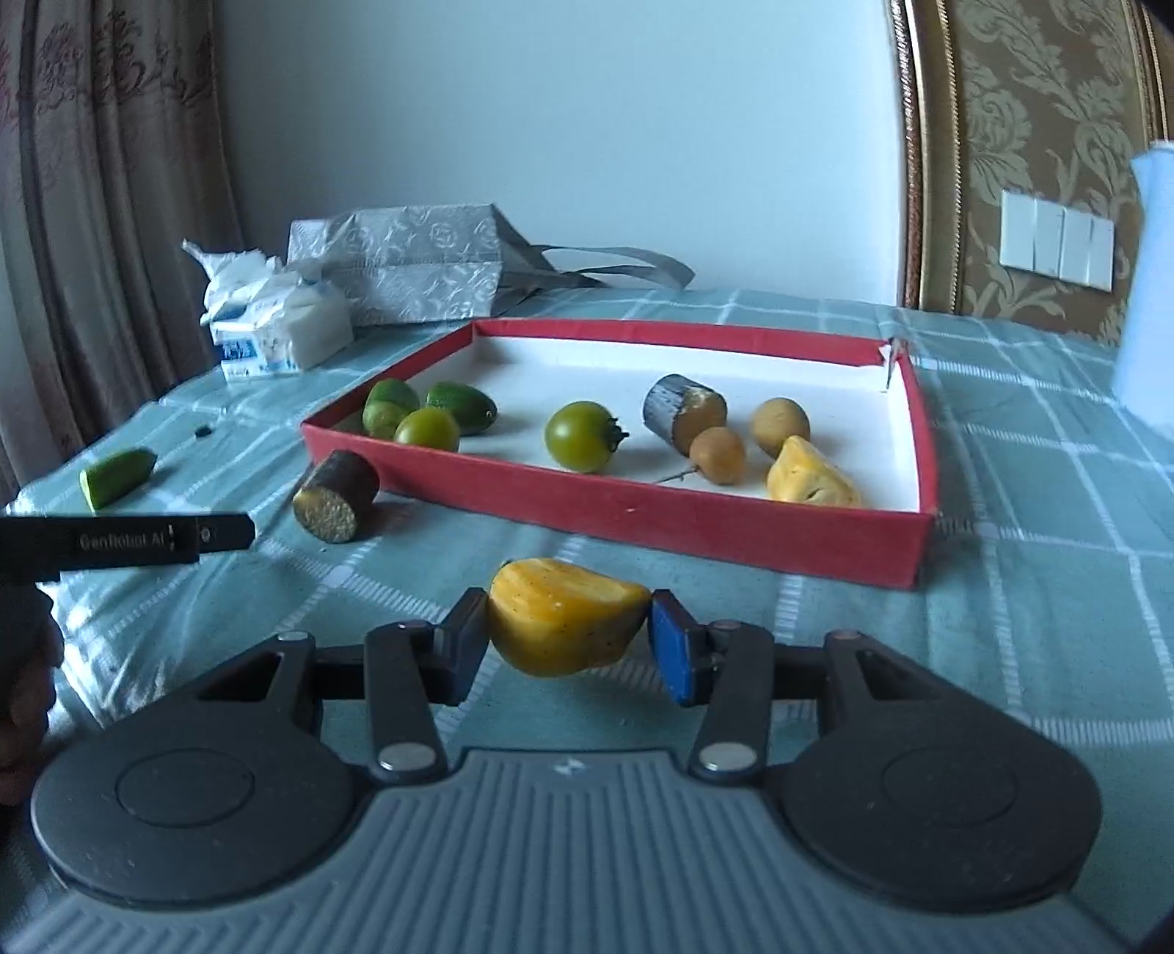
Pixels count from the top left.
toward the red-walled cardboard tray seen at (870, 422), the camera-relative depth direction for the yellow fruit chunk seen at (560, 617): farther
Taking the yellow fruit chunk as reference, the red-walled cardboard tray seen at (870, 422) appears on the right side in the photo.
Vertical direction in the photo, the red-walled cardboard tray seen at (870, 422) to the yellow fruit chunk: down.
